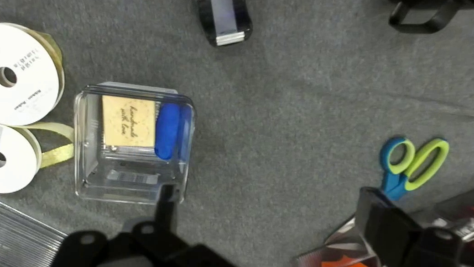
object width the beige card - 2.0 in.
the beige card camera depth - 13.0 in.
